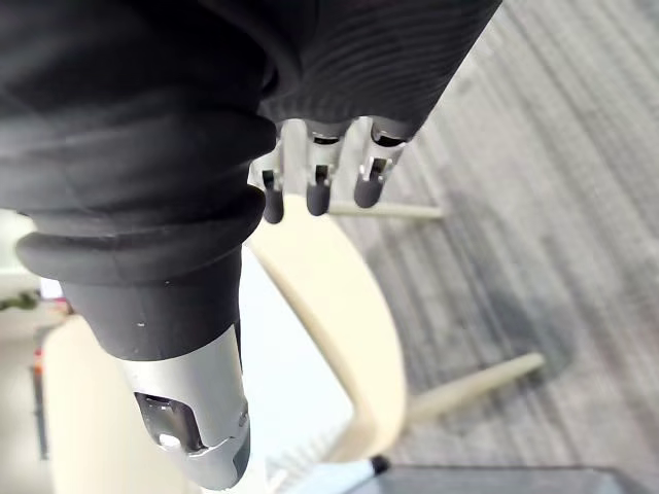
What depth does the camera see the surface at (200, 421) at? About 7.2 cm
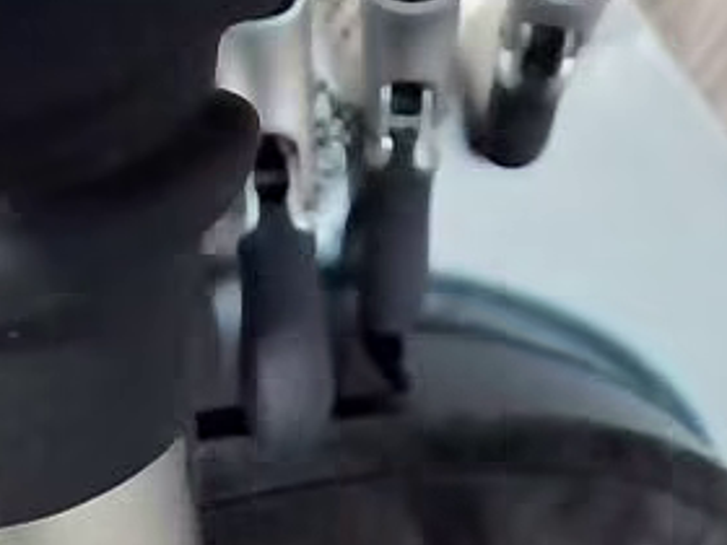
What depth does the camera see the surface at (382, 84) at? About 12.6 cm
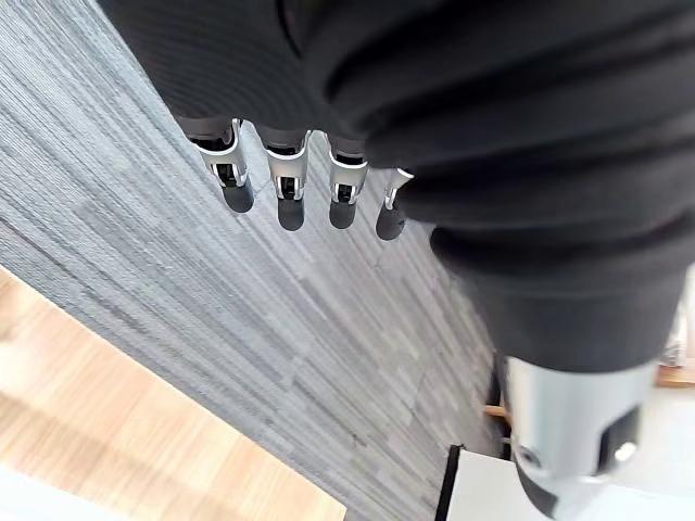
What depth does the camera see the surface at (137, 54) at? About 7.2 cm
